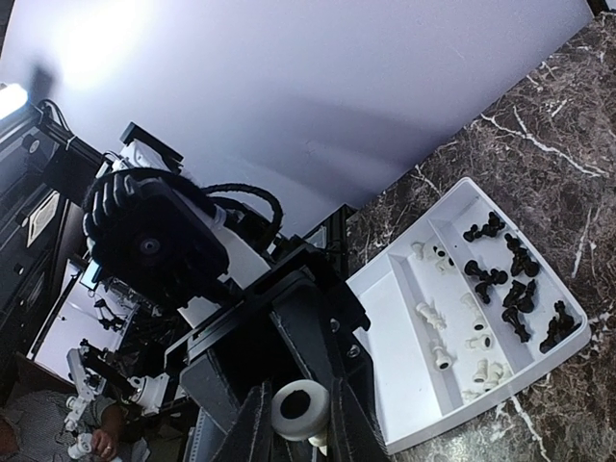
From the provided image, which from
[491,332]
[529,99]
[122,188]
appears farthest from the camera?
[529,99]

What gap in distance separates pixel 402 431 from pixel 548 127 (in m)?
0.450

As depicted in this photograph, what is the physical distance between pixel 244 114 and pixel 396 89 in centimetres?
29.3

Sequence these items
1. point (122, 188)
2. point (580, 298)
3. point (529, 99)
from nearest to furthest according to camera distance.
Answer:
point (122, 188) < point (580, 298) < point (529, 99)

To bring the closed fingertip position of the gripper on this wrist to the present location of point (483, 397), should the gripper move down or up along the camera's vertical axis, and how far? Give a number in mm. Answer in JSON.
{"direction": "down", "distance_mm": 96}

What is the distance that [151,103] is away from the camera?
60.5 centimetres

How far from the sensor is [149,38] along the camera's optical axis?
0.514 m

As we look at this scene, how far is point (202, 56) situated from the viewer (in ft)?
1.772

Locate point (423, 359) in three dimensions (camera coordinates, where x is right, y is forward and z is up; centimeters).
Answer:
(13.5, 32.2, -13.8)

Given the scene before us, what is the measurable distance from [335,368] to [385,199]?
0.548m

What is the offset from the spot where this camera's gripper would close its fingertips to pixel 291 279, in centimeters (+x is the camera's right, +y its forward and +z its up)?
(-0.4, 5.2, 3.1)

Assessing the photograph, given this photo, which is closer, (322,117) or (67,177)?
(322,117)

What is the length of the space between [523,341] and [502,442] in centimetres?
10.1

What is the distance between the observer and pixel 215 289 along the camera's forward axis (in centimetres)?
13.9

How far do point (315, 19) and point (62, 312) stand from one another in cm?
385.3

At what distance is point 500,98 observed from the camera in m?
0.484

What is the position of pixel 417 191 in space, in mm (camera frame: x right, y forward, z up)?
(208, 555, 72)

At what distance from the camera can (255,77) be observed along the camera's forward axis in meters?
0.564

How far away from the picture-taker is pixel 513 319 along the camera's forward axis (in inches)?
10.95

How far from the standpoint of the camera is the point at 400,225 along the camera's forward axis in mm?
543

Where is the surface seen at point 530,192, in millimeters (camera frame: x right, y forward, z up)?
(297, 350, 50)

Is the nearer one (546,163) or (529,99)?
(546,163)

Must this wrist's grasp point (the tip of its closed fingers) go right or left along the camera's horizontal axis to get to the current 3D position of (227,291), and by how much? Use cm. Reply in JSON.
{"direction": "left", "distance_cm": 3.4}

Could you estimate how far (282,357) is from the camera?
152mm

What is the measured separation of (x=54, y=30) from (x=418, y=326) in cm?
87.7

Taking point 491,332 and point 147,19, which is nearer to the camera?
point 491,332

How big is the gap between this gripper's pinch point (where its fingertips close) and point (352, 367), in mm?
28
